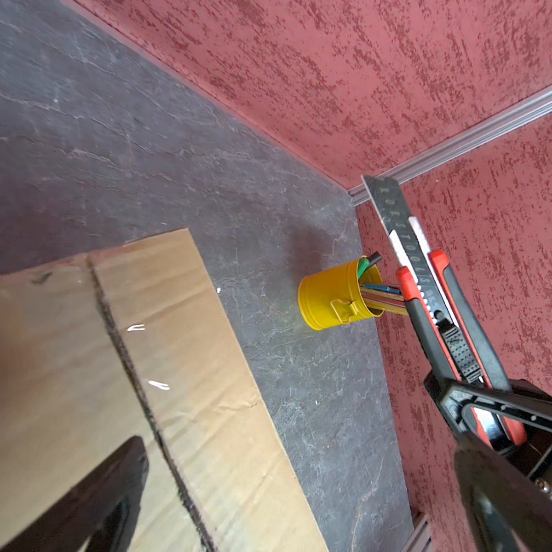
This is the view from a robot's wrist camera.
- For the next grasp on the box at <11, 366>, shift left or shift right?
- Left
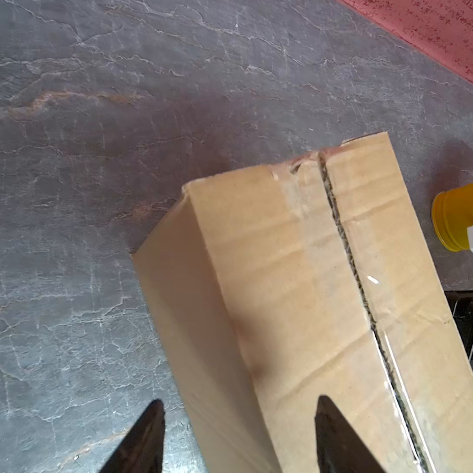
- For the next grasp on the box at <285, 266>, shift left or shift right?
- Right
